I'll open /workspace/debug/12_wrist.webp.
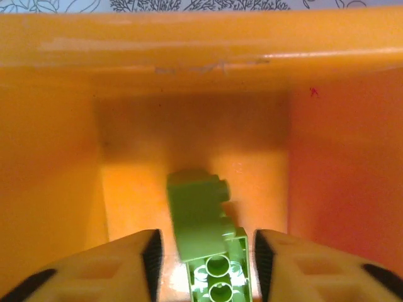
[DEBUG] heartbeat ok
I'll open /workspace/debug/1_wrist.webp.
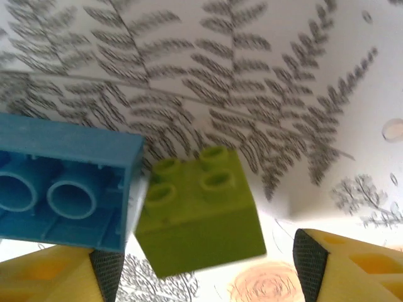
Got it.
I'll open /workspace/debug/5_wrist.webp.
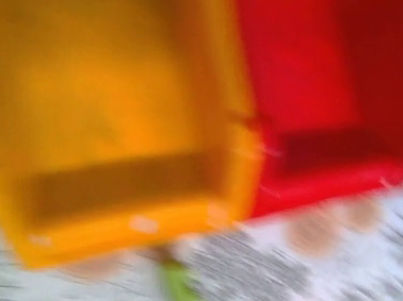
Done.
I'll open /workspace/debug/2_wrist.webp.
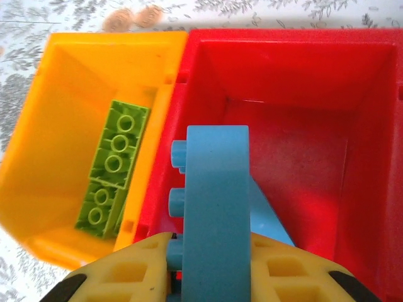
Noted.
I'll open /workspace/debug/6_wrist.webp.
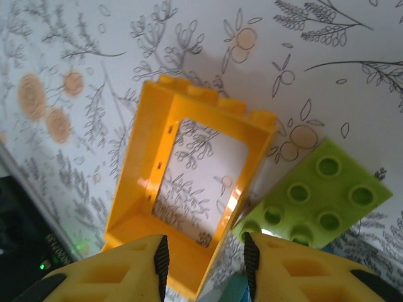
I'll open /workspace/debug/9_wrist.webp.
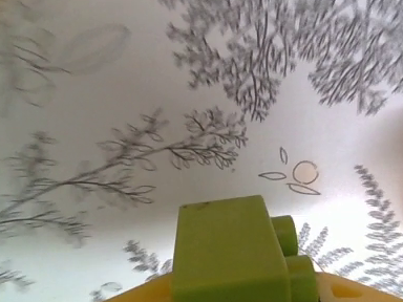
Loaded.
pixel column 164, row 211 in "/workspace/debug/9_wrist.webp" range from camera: 12.2 cm.
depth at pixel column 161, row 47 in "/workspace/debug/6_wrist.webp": 14.8 cm.
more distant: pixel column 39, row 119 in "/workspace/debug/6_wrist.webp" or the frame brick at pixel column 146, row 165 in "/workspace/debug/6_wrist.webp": Pixel column 39, row 119 in "/workspace/debug/6_wrist.webp".
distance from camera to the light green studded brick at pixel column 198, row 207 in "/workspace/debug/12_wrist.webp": 10.4 cm.
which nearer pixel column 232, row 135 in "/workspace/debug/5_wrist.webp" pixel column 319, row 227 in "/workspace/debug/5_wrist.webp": Pixel column 232, row 135 in "/workspace/debug/5_wrist.webp".
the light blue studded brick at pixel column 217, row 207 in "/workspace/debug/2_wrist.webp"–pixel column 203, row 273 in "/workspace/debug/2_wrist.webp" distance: 1.8 cm.
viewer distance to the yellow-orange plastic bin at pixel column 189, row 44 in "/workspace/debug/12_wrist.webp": 4.8 cm.
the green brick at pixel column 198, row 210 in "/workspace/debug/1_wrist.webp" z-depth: 6.1 cm.
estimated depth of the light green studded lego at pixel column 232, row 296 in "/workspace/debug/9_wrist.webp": 6.6 cm.
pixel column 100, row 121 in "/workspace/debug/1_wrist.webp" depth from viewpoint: 8.1 cm.
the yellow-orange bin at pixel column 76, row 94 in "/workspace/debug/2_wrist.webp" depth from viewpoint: 20.5 cm.
